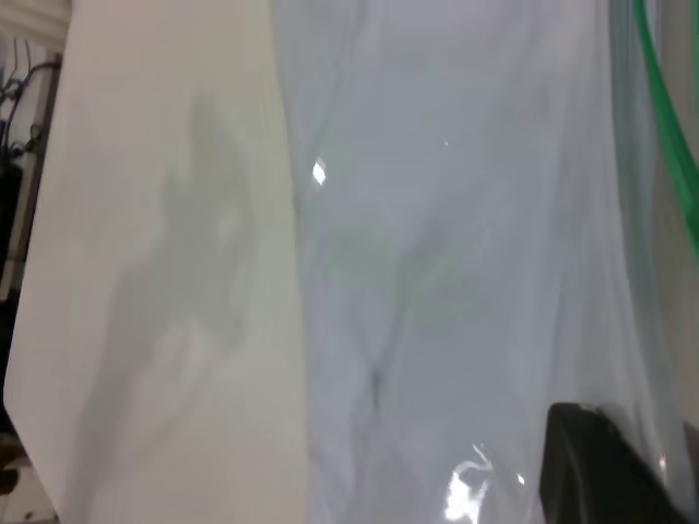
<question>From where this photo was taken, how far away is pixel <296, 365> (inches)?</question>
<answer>about 12.9 in</answer>
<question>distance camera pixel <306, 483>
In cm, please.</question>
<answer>about 30.8 cm</answer>
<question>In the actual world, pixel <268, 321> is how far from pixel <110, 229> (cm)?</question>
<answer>about 27.2 cm</answer>
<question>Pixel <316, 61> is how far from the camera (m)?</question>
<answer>about 0.343 m</answer>
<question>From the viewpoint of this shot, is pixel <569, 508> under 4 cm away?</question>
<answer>nope</answer>
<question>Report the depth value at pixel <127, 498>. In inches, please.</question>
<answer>about 18.4 in</answer>
